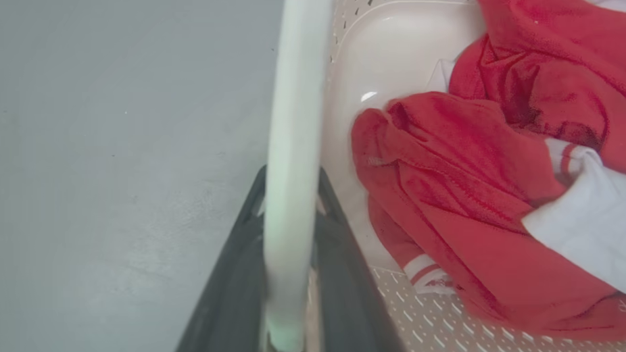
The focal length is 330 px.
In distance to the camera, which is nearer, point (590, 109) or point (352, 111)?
point (590, 109)

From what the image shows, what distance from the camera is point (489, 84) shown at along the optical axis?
21.8 centimetres

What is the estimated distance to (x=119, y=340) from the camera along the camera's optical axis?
11.95 inches

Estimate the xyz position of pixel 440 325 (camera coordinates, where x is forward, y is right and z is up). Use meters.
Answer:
(0.234, 0.086, -0.102)

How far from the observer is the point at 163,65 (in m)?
0.261

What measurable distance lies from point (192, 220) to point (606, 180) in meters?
0.282

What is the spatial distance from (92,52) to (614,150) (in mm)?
370

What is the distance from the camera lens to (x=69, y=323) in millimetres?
302

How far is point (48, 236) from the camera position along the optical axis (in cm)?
28.8

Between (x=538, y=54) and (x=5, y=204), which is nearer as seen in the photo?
(x=538, y=54)

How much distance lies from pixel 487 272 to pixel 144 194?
0.870ft

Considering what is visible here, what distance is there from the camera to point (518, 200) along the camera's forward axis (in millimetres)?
190

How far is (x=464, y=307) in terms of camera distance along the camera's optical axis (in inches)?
9.33

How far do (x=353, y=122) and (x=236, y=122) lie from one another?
9.5 centimetres

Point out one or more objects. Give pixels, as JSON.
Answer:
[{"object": "white handle", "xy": [301, 54]}]

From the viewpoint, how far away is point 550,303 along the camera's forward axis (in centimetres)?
20.1

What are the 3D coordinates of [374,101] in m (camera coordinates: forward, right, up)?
(0.253, 0.047, 0.057)
